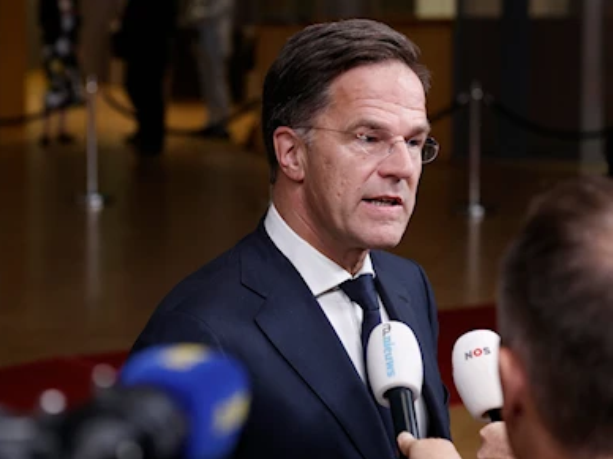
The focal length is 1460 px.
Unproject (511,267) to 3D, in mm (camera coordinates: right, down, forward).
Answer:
(220, 41, 1569)

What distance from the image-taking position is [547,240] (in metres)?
1.51

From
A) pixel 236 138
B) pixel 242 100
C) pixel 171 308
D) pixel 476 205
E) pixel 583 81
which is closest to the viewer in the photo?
pixel 171 308

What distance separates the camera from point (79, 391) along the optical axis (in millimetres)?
5831

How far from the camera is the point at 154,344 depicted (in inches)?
93.9

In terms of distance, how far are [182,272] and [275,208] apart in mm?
5591

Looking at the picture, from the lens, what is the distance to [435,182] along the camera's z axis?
12.5m

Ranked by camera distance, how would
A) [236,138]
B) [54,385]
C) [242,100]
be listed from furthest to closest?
[242,100] > [236,138] > [54,385]

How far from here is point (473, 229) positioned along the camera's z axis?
9914 mm

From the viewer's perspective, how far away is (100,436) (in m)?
0.98

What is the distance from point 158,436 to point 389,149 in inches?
64.7

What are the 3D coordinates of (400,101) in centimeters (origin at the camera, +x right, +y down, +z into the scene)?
(17, -23, 258)

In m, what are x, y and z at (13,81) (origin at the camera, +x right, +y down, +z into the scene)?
(-3.40, -1.72, 16.97)

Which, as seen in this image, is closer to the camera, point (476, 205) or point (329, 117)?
point (329, 117)

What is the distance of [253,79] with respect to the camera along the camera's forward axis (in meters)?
17.1

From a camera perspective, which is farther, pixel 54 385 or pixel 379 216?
pixel 54 385

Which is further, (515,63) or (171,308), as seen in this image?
(515,63)

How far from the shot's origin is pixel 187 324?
2.39 metres

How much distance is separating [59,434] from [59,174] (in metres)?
12.1

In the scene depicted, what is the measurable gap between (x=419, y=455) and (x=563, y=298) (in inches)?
26.2

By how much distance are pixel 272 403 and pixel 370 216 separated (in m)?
0.42

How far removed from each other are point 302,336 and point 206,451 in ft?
4.59

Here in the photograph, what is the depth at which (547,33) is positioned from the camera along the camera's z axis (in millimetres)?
13739
